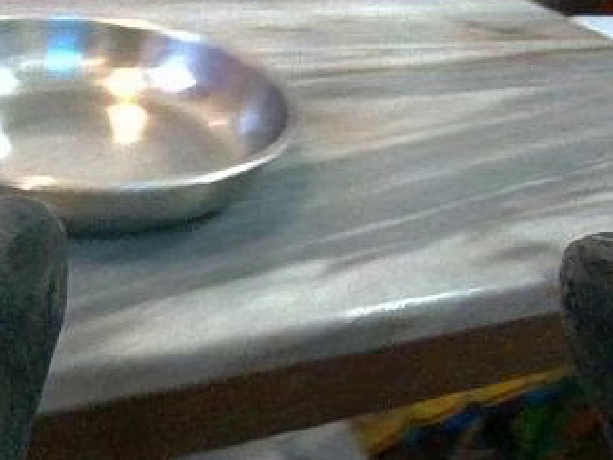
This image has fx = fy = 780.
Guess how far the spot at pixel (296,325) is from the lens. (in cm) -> 24.1 cm
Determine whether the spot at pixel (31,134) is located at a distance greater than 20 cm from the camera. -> Yes
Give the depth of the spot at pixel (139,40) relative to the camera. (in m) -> 0.334 m
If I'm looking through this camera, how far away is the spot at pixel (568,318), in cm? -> 10.2 cm
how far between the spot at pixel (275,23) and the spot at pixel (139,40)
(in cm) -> 17.8 cm
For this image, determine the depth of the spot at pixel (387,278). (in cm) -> 27.0 cm
